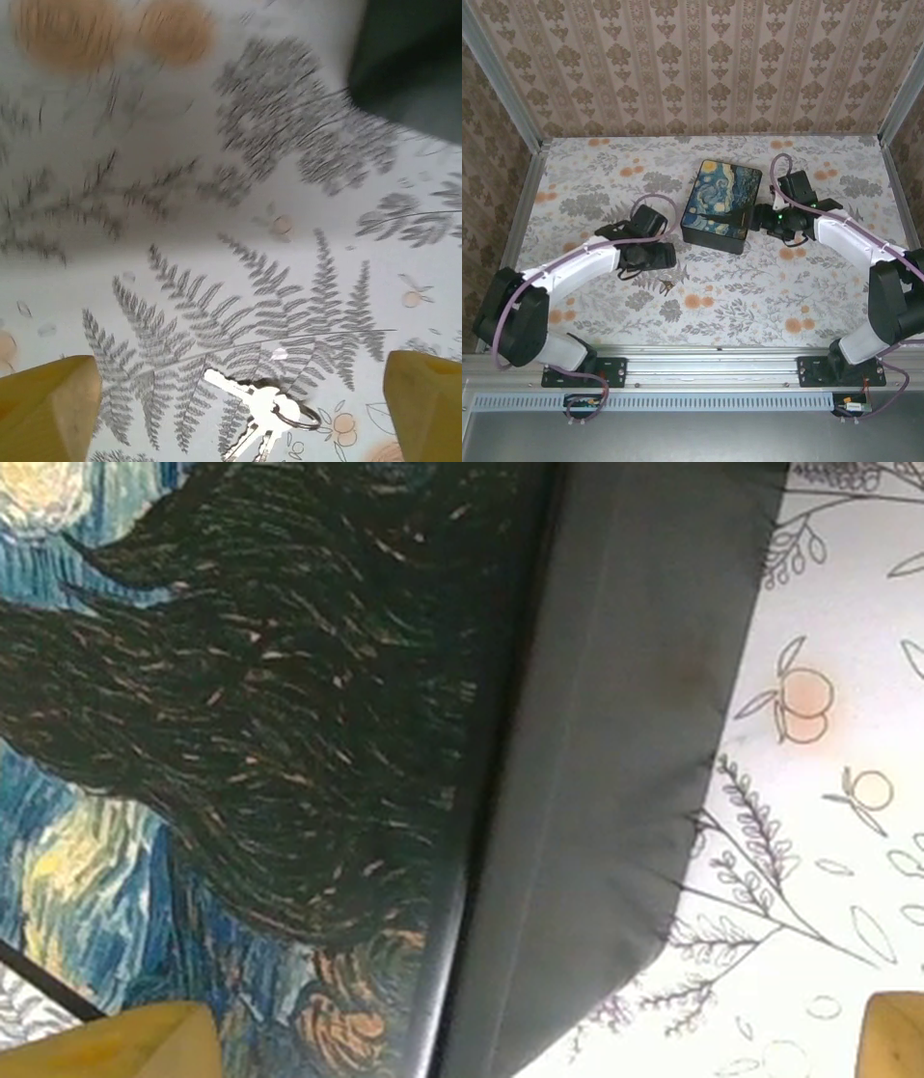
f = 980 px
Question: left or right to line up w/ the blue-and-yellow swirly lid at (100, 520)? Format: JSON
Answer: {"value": "left"}

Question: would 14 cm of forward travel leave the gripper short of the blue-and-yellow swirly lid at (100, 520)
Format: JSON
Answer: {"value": false}

